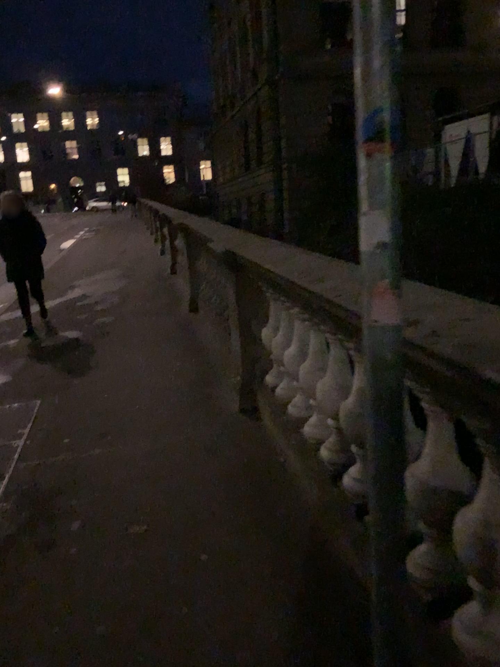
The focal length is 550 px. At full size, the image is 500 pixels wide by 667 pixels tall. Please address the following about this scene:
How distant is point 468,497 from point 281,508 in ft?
3.94

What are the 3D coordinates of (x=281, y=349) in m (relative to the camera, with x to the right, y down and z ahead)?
(0.17, 0.12, 2.93)

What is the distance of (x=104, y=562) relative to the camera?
2213mm

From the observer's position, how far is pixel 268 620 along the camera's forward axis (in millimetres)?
1835

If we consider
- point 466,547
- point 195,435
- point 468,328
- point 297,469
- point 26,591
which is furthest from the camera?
point 195,435

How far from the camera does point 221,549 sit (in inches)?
87.6

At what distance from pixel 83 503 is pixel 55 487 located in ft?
0.88

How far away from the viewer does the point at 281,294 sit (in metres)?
2.70

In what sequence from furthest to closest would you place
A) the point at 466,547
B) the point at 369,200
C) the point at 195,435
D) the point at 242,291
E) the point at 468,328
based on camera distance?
the point at 242,291
the point at 195,435
the point at 466,547
the point at 468,328
the point at 369,200

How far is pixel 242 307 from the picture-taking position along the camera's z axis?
3570 mm

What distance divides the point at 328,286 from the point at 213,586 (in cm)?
117

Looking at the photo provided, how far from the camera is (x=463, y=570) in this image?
4.42 ft

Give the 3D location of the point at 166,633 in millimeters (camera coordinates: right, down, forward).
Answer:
(-271, 1012, 1823)

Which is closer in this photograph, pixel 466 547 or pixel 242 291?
pixel 466 547

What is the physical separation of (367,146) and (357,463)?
1.34 metres

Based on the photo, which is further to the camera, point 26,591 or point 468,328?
point 26,591

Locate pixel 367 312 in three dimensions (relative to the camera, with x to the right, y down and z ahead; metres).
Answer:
(0.22, -0.03, 1.05)

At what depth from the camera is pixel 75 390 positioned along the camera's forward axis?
4.23m

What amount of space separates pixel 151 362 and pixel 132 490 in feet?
6.91

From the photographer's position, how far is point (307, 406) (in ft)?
8.65

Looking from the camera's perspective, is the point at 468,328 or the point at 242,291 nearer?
the point at 468,328

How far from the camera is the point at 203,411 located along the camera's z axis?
363 centimetres

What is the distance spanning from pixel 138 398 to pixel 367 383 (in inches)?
121
